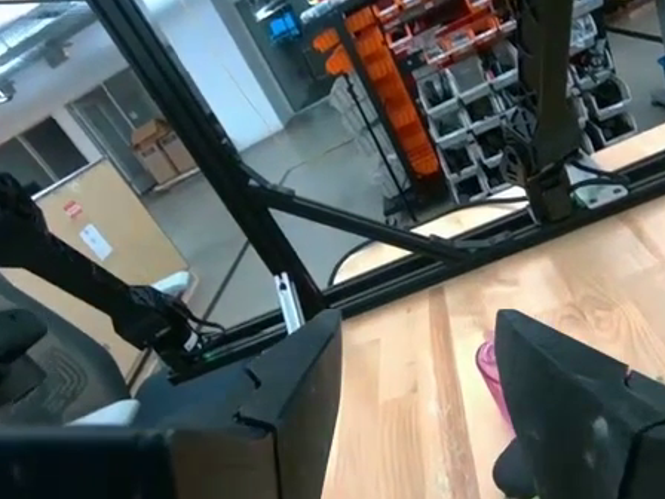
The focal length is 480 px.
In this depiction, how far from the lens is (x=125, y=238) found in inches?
124.52

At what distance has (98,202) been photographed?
3.096 metres

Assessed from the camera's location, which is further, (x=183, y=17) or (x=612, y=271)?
(x=183, y=17)

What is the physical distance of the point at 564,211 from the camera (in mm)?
589

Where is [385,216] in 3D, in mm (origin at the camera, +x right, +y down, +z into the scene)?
(326, -202, 2888)

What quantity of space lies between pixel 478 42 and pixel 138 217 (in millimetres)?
2470

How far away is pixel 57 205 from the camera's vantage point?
2.810 metres

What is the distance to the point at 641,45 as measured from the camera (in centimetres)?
320.9

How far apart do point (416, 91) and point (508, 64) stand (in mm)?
421

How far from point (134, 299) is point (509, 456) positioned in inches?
21.93

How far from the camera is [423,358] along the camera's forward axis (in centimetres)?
54.3

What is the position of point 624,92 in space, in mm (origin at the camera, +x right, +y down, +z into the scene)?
(1265, -678, 1962)

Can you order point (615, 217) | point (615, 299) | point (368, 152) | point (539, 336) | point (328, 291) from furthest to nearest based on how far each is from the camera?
point (368, 152) > point (328, 291) > point (615, 217) > point (615, 299) > point (539, 336)

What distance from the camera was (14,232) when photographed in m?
0.570

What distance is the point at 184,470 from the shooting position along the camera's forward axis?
1.52 inches

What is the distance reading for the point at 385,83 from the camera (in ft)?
7.972

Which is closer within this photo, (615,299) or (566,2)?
(566,2)

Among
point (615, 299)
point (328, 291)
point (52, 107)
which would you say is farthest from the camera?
point (52, 107)

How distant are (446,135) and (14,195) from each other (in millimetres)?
1872

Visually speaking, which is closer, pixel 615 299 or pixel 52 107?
pixel 615 299

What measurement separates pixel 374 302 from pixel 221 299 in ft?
8.564

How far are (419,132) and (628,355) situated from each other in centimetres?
225.6

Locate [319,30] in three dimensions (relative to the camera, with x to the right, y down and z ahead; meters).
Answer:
(-0.059, -1.119, 2.446)
